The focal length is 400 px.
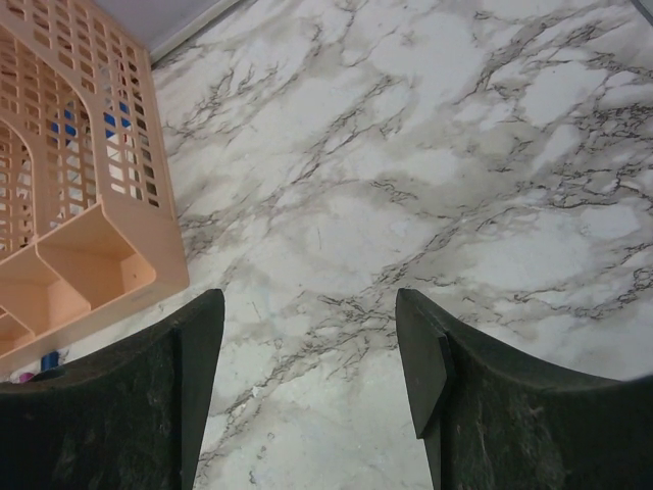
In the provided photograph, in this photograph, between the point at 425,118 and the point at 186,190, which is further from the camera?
the point at 186,190

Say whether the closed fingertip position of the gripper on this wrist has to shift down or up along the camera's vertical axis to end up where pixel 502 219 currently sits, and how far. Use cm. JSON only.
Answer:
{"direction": "up", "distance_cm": 3.7}

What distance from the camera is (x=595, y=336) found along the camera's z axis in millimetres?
248

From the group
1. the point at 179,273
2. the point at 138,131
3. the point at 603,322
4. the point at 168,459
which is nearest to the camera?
the point at 168,459

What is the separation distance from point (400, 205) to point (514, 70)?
0.13 m

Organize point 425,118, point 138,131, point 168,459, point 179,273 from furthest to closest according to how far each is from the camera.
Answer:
point 138,131 > point 179,273 > point 425,118 > point 168,459

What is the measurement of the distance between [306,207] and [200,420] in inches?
9.79

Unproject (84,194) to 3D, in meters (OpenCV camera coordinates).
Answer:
(-0.255, -0.055, 0.416)

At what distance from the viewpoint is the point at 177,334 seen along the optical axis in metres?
0.10

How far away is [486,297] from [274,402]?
183mm

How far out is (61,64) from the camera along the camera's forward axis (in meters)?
0.35

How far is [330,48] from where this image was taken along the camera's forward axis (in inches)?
15.00

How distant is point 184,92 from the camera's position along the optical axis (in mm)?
449

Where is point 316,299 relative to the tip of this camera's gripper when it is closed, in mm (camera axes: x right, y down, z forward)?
(-3, 25, 179)

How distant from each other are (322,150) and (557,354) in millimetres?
240

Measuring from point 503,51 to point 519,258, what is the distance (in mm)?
166

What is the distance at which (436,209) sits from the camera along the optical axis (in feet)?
1.00

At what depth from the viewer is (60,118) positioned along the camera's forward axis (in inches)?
17.20

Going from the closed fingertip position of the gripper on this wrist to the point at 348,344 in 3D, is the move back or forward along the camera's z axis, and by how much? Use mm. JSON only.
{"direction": "forward", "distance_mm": 160}

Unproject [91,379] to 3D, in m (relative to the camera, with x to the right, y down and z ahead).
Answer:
(-0.042, 0.023, 0.071)

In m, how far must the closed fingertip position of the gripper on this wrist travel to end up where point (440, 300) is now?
0.17

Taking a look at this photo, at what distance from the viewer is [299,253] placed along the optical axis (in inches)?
13.53

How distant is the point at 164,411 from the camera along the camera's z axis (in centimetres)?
9.1

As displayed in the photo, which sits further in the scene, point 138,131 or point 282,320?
point 138,131

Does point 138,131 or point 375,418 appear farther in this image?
point 138,131

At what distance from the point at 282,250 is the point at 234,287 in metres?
0.06

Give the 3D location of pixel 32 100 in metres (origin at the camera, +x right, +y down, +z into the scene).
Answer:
(-0.302, -0.149, 0.405)
